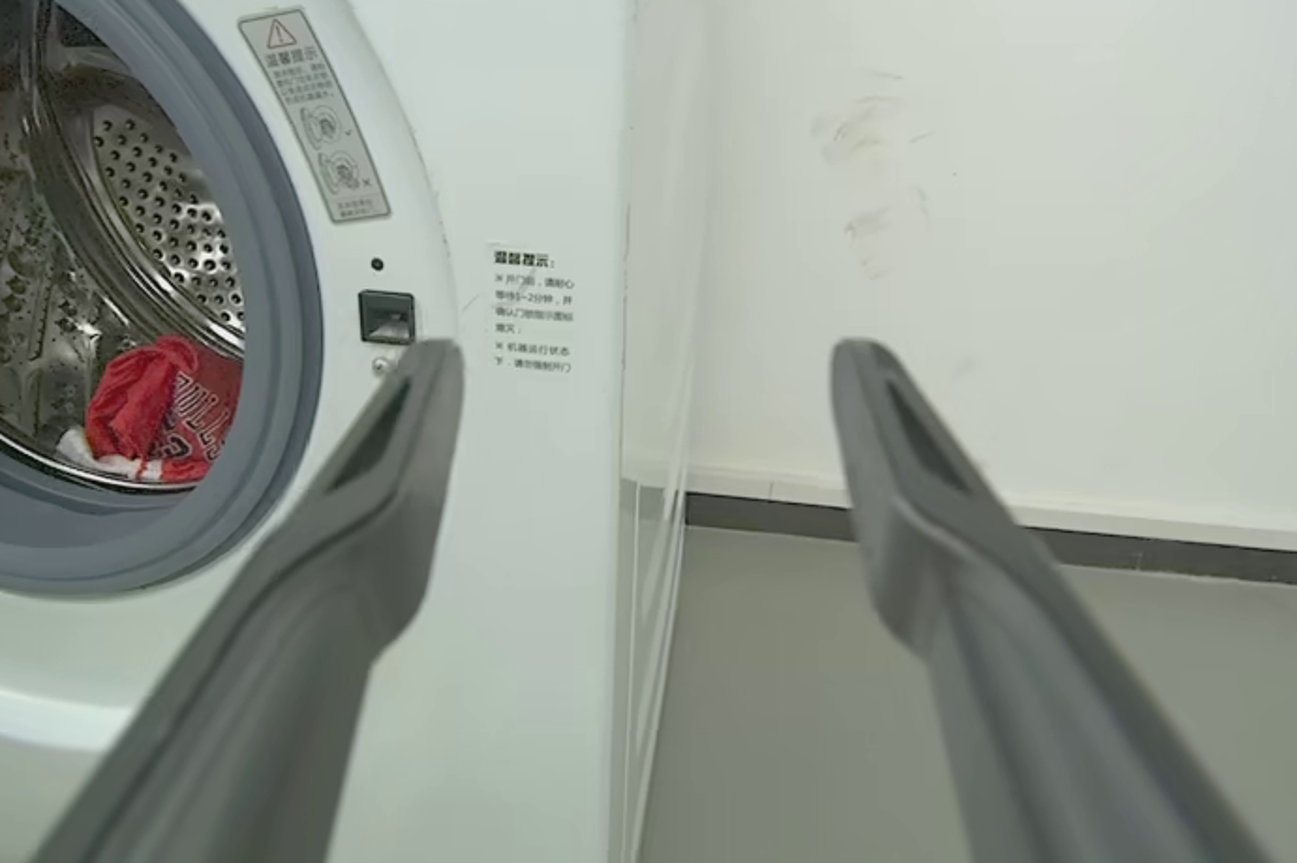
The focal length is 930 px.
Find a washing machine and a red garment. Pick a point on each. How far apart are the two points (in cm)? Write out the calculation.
Washing machine: pixel (76, 8), depth ~ 34.4 cm
Red garment: pixel (166, 393), depth ~ 55.2 cm
Offset across the image ~ 17.7 cm
Depth offset = 55.2 - 34.4 = 20.8 cm
Distance = sqrt(offset across the image**2 + depth offset**2) = sqrt(17.7**2 + 20.8**2) = 27.3 cm
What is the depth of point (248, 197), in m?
0.364
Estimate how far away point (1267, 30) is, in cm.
82.8
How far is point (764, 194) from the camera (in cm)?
96.1
